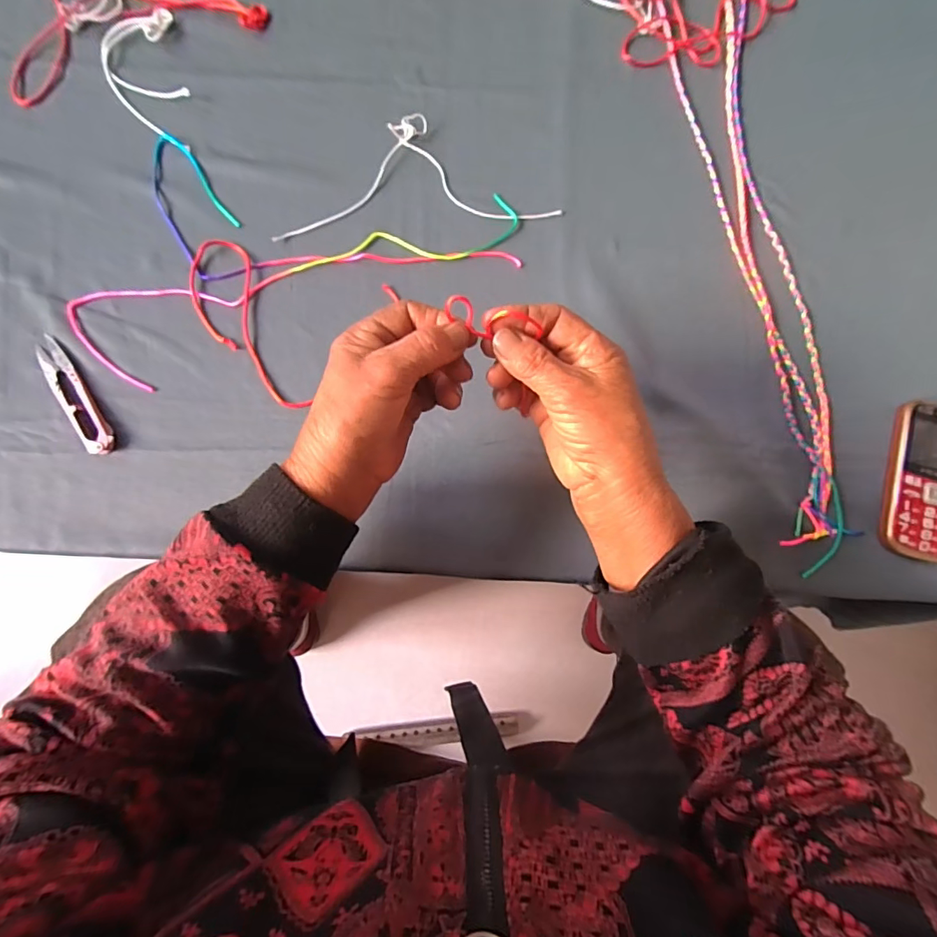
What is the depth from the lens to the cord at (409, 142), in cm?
39.0
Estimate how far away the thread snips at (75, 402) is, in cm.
36.2
